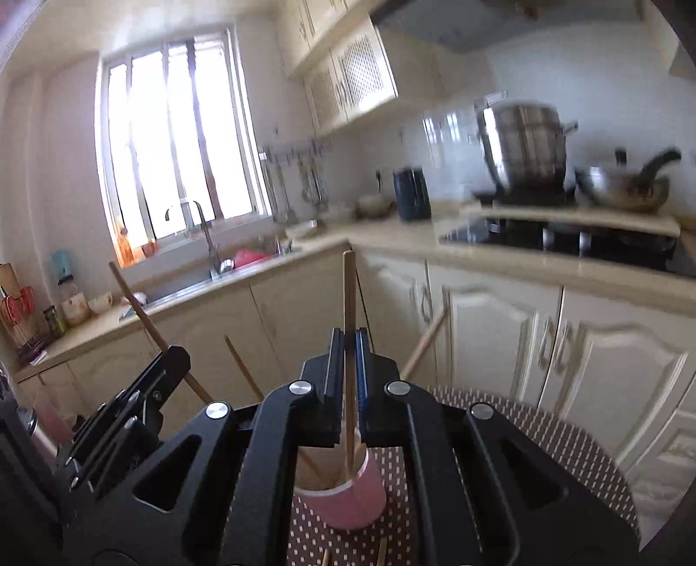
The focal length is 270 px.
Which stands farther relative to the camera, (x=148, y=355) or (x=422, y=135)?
(x=422, y=135)

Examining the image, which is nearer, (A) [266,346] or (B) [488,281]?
(B) [488,281]

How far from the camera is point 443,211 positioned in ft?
4.163

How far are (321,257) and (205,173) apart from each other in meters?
0.936

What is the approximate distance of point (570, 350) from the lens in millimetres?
432

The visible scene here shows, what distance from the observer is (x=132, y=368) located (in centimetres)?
69.4

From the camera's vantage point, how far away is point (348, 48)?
99.5cm

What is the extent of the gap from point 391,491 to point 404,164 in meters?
1.556

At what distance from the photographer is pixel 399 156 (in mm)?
1494

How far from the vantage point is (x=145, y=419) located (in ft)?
0.239

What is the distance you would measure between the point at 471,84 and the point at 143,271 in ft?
6.173

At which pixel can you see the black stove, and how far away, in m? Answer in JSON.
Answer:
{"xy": [566, 244], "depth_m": 0.514}

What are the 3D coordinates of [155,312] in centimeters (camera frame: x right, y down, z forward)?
(-67.3, 15.5, 74.1)

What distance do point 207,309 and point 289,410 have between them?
3.022 ft

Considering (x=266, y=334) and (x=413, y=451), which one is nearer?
(x=413, y=451)

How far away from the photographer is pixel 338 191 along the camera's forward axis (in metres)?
1.681

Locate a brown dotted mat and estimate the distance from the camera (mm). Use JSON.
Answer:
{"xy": [544, 440], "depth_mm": 211}

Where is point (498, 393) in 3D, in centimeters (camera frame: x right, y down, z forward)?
(45.6, 38.6, 66.6)

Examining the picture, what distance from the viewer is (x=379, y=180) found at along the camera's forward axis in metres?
1.711
